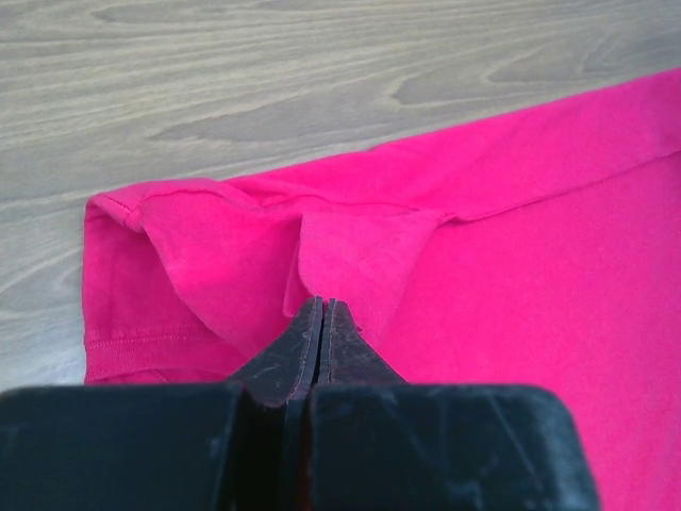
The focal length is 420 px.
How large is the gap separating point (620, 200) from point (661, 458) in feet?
0.75

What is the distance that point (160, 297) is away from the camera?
0.24m

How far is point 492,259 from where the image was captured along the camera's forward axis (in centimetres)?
33.0

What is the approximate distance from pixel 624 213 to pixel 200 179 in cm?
38.3

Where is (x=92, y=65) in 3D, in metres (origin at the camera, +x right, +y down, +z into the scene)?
(-0.162, -0.126, 0.265)

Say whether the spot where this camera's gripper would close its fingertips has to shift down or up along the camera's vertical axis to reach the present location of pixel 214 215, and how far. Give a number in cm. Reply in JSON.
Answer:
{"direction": "up", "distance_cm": 4.4}

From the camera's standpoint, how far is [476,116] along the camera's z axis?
0.37 m

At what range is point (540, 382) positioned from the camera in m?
0.32

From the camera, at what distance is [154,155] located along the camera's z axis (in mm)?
265

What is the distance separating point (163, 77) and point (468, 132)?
9.43 inches

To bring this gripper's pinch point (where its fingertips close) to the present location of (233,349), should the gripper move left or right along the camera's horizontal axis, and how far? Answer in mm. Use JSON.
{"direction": "left", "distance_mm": 60}

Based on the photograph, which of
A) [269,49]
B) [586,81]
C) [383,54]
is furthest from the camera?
[586,81]

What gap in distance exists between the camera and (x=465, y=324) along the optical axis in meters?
0.31

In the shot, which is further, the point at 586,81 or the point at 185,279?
the point at 586,81

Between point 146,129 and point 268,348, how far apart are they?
22.8 cm

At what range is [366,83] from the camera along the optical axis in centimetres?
33.5

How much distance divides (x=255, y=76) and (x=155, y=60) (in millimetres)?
67

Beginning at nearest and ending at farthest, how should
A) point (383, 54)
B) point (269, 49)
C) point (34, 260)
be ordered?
1. point (34, 260)
2. point (269, 49)
3. point (383, 54)

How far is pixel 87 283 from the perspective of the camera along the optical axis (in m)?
0.23

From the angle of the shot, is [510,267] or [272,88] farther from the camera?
[510,267]

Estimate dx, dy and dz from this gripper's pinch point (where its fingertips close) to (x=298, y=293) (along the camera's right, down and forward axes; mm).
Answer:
(-22, 3, 108)

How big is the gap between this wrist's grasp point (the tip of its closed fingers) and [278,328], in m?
0.12

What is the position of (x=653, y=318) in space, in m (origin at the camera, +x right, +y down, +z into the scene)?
(0.281, 0.052, 0.373)

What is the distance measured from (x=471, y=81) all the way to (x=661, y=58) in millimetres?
294

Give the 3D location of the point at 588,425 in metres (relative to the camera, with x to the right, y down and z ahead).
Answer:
(0.191, 0.127, 0.321)

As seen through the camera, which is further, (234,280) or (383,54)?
(383,54)

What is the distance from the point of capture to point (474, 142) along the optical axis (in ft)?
1.14
